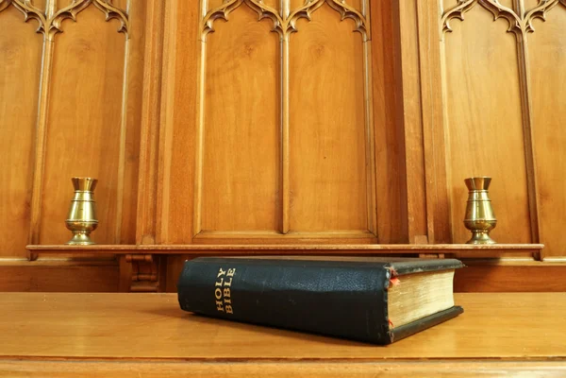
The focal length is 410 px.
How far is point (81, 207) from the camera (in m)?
1.56
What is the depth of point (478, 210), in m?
1.53
